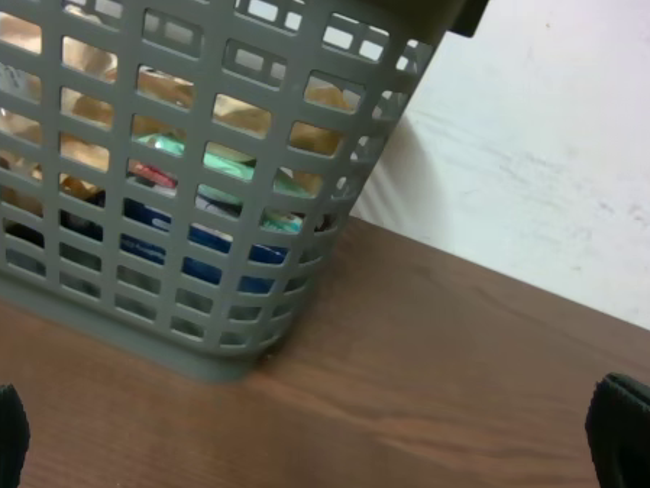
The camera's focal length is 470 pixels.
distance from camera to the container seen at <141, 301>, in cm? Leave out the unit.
26.9
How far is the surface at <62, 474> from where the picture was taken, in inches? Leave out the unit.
9.2
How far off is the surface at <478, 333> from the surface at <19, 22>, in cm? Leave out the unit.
44.6
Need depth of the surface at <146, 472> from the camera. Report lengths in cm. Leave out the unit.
24.9
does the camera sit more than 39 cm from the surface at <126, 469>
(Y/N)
N.
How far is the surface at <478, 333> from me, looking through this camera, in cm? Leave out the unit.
48.2
